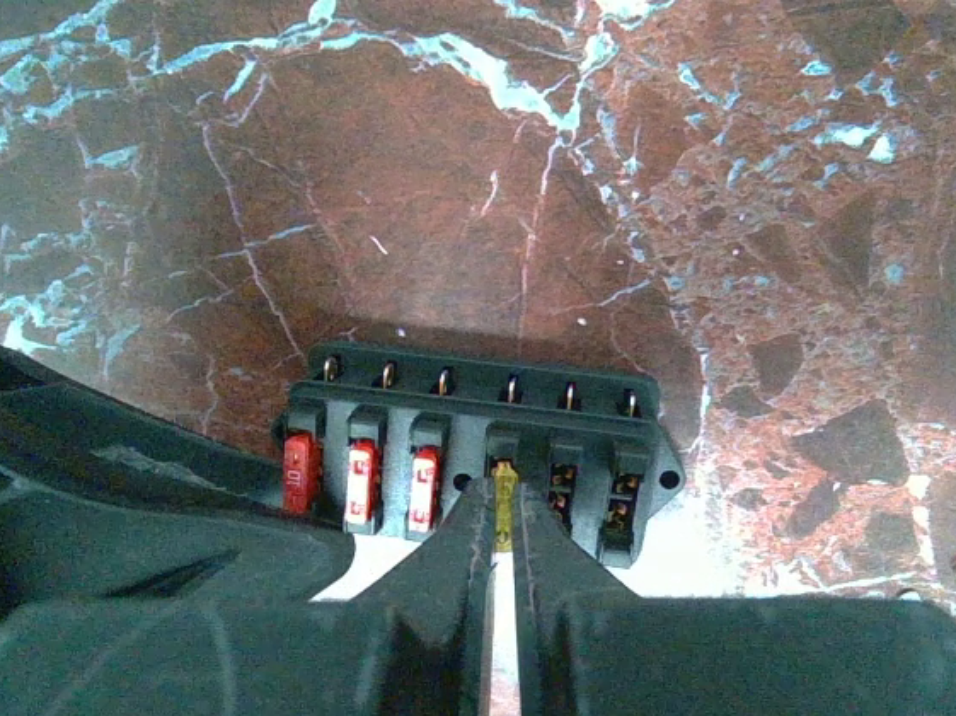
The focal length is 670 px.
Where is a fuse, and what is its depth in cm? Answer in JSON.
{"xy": [426, 461], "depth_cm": 15.8}
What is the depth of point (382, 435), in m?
0.16
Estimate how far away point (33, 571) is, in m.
0.11
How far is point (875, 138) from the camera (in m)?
0.16
